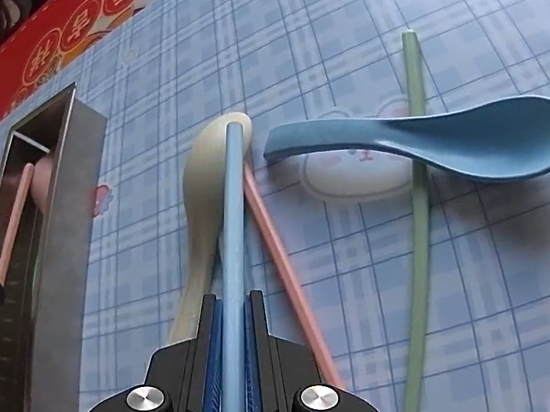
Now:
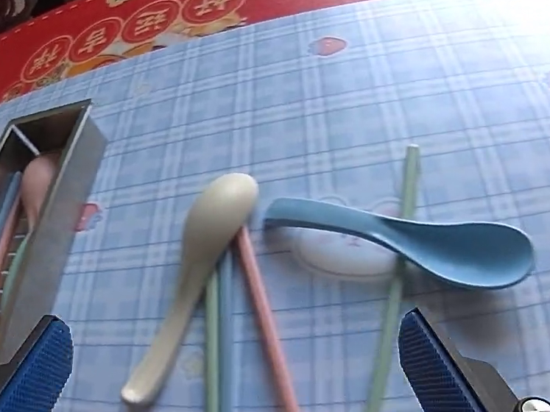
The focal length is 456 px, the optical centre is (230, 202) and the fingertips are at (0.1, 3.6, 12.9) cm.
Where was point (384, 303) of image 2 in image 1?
[411, 219]
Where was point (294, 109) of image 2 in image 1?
[277, 29]
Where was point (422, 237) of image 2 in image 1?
[439, 132]
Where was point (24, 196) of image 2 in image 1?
[35, 196]
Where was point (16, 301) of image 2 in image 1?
[41, 302]
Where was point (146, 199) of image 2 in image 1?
[149, 165]
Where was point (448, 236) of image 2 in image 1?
[469, 124]
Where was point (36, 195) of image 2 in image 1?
[42, 193]
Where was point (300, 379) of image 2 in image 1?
[331, 326]
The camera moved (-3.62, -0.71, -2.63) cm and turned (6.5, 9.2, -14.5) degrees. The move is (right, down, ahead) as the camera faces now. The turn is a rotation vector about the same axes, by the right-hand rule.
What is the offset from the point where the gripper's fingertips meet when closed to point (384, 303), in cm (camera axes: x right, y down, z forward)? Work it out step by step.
Match in image 1: (411, 219)
Lens distortion: small
Without the rotation = (411, 219) rotated by (-6.5, -9.2, 14.5) degrees = (318, 303)
Shift in x = 318 − 384 = -66 px
Pixels from centre = 318 − 230 = 88 px
Depth = (focal length × move right − pixels from centre × move ahead) / shift = (456 × (-3.62) − 88 × (-2.63)) / (-66) = (-1650.72 − (-231.44)) / (-66) = -1419.28 / (-66) = 21.5 cm
Right of the camera ≈ 7.7 cm
Down from the camera ≈ 5.1 cm
From the fingertips = (right, down, depth) − fingertips = (7.7, 5.1, 21.5) − (0.1, 3.6, 12.9) = (7.6, 1.5, 8.6) cm
Between the fingers? no
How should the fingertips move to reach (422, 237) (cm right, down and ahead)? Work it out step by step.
Match in image 1: (439, 132)
Lens distortion: significant, but it mostly cancels in the depth
Without the rotation = (439, 132) rotated by (-6.5, -9.2, 14.5) degrees = (359, 228)
Shift in x = 359 − 422 = -63 px
Pixels from centre = 359 − 230 = 129 px
Depth = (focal length × move right − pixels from centre × move ahead) / shift = (456 × (-3.62) − 129 × (-2.63)) / (-63) = (-1650.72 − (-339.27)) / (-63) = -1311.45 / (-63) = 20.8 cm
Right of the camera ≈ 9.4 cm
Down from the camera ≈ 1.7 cm
From the fingertips = (right, down, depth) − fingertips = (9.4, 1.7, 20.8) − (0.1, 3.6, 12.9) = (9.3, -1.9, 7.9) cm
Between the fingers? no
